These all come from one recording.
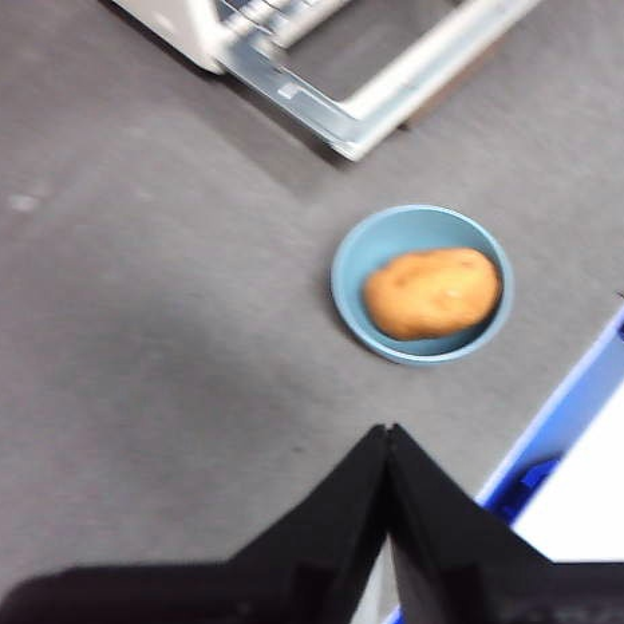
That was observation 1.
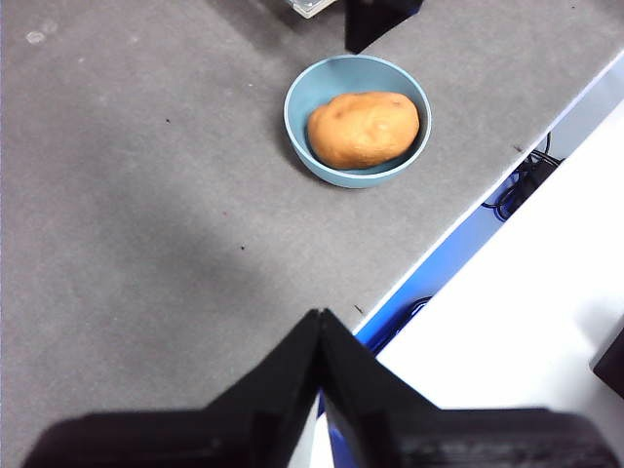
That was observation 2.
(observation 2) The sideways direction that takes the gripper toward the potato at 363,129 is right.
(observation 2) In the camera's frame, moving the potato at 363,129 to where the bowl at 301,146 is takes 0.05 meters to the left, 0.01 meters down and 0.03 meters forward.
